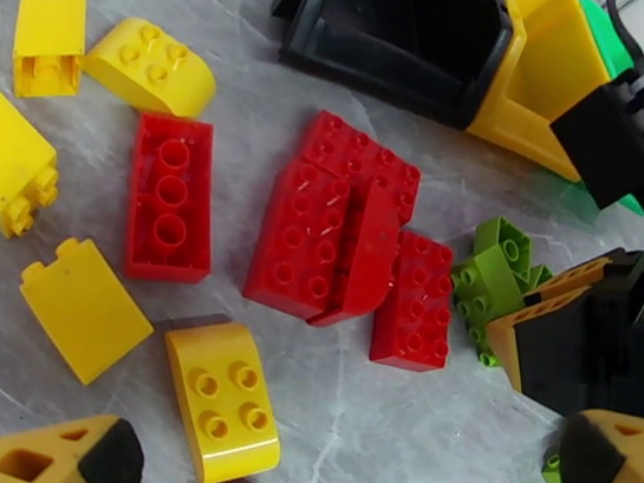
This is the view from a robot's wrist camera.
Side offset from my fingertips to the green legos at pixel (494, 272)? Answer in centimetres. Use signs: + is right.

7.2

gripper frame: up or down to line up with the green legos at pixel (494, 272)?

down

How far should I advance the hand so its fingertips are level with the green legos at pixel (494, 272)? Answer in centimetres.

14.6

